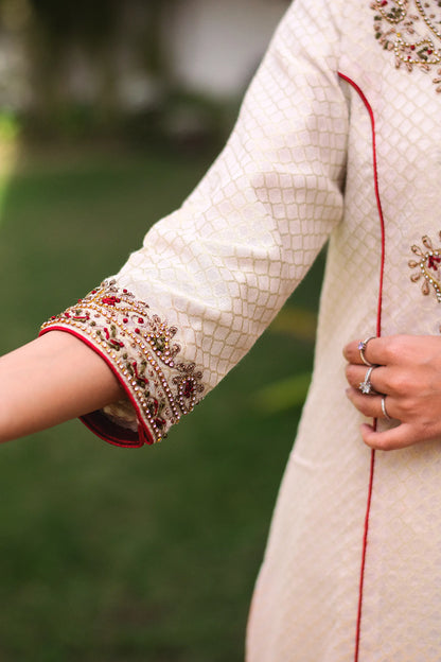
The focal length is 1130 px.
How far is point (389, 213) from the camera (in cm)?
86.4
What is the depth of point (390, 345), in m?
0.862
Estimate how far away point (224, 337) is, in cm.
84.1
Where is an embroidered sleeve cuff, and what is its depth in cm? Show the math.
Location: (134, 365)
Edge pixels: (95, 289), (165, 435)
Size in pixels = √((165 - 95)² + (435 - 289)²) = 162 px
Physical size ≈ 11.5 cm
Depth = focal length · physical size / size in pixels = 1130 · 11.5 / 162 = 80.2 cm
